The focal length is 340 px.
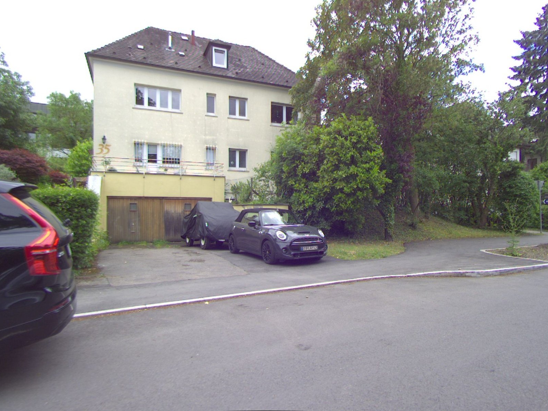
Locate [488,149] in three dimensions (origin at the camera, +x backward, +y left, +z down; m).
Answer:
(-18.75, -11.75, -2.93)

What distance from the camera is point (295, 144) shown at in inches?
489

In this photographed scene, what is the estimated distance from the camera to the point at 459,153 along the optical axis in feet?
63.6

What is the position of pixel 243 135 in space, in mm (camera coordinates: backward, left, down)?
(-19819, 1807, -3950)

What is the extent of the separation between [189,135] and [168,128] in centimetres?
112

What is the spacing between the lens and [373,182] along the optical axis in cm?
1213

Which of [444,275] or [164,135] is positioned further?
[164,135]

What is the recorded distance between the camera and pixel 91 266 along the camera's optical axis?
7.45m

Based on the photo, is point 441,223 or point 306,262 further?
point 441,223

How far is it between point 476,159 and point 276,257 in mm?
17417

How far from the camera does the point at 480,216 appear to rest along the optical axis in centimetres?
1960

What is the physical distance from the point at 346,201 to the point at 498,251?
4978 millimetres

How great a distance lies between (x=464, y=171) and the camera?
21290mm

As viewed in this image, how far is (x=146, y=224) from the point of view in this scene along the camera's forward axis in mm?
15654

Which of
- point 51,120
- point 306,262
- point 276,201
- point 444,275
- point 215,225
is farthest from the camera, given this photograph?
point 51,120

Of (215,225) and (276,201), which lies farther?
(276,201)

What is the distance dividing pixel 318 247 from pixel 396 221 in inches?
349

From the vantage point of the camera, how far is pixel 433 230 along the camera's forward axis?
641 inches

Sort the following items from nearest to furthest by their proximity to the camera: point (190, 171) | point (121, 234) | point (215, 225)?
point (215, 225)
point (121, 234)
point (190, 171)

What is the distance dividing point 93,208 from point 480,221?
2041cm

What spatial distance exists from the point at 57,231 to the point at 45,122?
44039 mm

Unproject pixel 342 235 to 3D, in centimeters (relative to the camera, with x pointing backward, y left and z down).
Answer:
(-1327, -267, 113)

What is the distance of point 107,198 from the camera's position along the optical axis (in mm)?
14989
